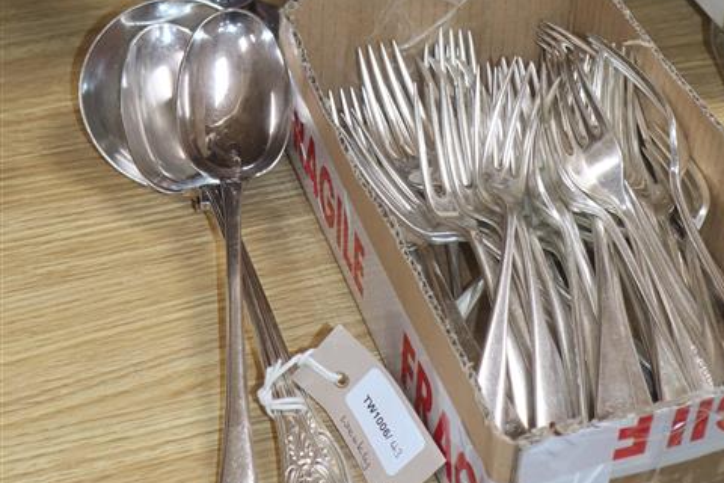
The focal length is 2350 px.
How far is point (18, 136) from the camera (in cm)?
117.7
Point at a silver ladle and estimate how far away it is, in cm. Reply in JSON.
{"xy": [230, 156], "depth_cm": 111.1}
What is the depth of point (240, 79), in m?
1.117
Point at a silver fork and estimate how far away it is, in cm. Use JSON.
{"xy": [649, 248], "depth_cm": 104.2}
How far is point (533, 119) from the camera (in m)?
1.109
